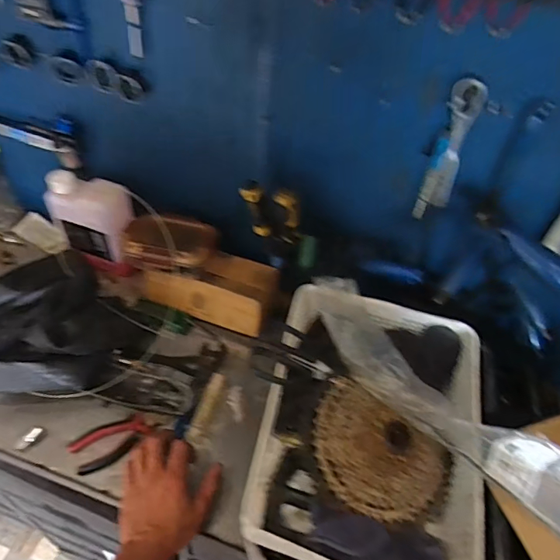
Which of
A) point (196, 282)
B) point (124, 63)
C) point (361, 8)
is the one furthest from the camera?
point (196, 282)

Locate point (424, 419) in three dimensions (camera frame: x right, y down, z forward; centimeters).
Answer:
(16.1, 15.5, 50.5)

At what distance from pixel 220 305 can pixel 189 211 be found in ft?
0.556

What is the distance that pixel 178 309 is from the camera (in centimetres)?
77.5

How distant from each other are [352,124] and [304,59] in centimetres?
9.8

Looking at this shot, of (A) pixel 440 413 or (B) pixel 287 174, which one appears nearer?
(A) pixel 440 413

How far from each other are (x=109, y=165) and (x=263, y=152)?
0.272m

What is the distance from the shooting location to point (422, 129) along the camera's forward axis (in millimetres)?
554

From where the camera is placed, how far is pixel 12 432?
24.49 inches

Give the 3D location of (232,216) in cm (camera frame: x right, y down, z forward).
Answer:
(-7.8, -10.3, 74.0)

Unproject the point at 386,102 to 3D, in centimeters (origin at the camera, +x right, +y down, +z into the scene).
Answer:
(12.8, -21.2, 54.3)

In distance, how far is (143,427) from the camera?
25.81 inches

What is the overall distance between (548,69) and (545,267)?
208 mm

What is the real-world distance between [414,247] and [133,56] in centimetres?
46.9

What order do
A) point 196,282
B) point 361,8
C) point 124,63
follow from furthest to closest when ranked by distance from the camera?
point 196,282 → point 124,63 → point 361,8

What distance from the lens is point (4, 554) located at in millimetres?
1253

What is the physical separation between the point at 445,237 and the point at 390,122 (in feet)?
0.592

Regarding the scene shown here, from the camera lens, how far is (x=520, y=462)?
498 millimetres

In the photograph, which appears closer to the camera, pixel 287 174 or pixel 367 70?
pixel 367 70

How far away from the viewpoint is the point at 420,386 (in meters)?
0.509

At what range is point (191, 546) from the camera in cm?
78.1

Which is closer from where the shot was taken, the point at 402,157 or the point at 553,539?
the point at 553,539

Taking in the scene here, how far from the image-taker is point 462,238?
2.016 feet
